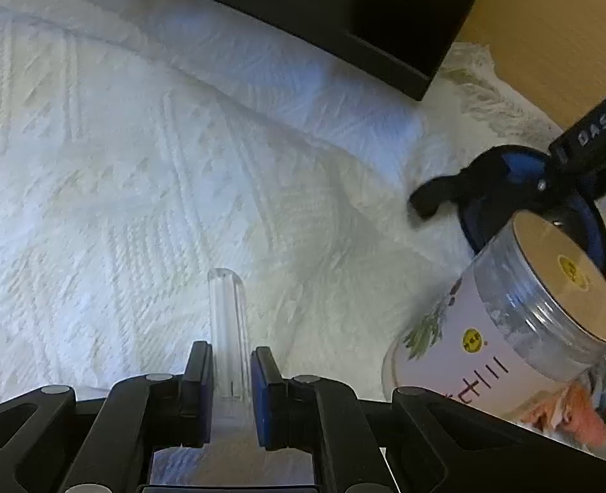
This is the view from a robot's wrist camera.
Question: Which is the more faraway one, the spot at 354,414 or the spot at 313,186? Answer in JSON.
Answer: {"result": "spot at 313,186"}

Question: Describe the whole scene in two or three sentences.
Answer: A black gripper reaches in from the bottom of the view, with a slim clear object between its fingertips, above a white textured cloth. On the right is a jar with a gold-coloured lid and a pale label, next to a dark round object with black parts. The corner of a black object and a bit of brown surface show at the top.

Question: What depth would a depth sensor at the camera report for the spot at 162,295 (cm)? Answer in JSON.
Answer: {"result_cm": 16.8}

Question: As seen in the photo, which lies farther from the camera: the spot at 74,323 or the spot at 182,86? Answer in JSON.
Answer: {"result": "spot at 182,86"}

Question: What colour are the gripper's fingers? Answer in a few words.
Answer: Black

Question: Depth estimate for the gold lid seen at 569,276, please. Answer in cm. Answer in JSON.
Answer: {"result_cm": 17.1}

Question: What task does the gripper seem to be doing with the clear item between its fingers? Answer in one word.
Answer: Grasping

